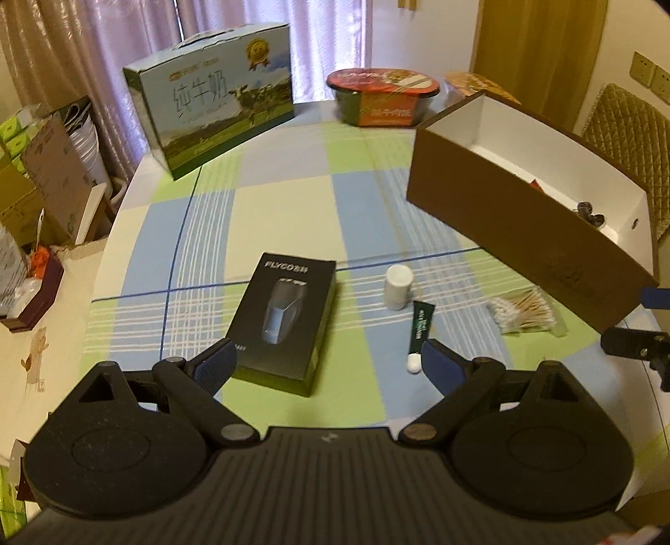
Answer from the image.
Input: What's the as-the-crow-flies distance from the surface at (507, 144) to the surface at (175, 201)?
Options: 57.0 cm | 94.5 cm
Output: 57.0 cm
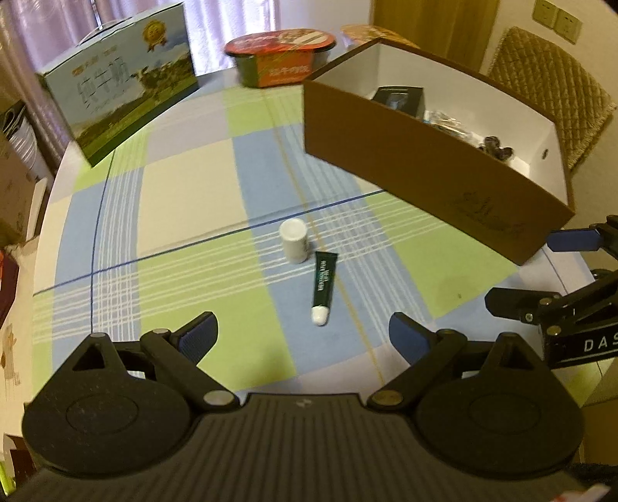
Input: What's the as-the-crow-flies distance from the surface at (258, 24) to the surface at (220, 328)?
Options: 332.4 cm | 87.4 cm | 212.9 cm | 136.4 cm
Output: 136.4 cm
